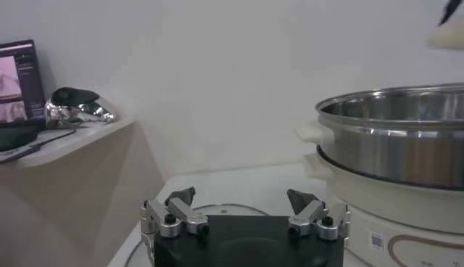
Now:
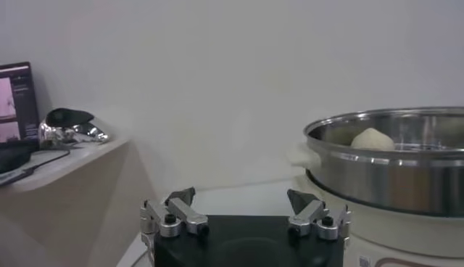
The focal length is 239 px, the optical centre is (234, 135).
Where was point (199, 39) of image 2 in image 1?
[206, 16]
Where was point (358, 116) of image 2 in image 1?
[373, 94]
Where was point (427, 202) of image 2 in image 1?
[447, 176]
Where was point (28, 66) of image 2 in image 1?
[32, 44]
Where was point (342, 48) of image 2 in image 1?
[355, 25]
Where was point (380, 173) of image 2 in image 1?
[396, 146]
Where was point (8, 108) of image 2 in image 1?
[13, 87]
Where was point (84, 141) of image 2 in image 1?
[90, 121]
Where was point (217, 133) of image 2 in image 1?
[223, 114]
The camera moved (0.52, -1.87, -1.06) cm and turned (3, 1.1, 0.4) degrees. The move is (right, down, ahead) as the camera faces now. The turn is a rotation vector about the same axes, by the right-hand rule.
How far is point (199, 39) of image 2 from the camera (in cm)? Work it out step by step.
In image 1: (206, 16)
Lens distortion: small
Corrected for the turn = (206, 16) rotated by (-3, -1.1, -0.4) degrees = (201, 31)
Disparity in y = 31 - 39 = -8 px, too small to triangulate
Depth ~ 64.9 cm
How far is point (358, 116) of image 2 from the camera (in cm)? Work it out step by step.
In image 1: (373, 94)
Lens distortion: small
Corrected for the turn = (373, 94) rotated by (-3, -1.1, -0.4) degrees = (366, 106)
Disparity in y = 106 - 116 = -10 px
Pixels from centre = 106 - 135 = -29 px
Depth = (focal length * move down - pixels from centre * move ahead) / disparity = (239 * (-1.87) - (-29) * (-1.06)) / (-10) = (-446.93 - 30.74) / (-10) = -477.67 / (-10) = 47.8 cm
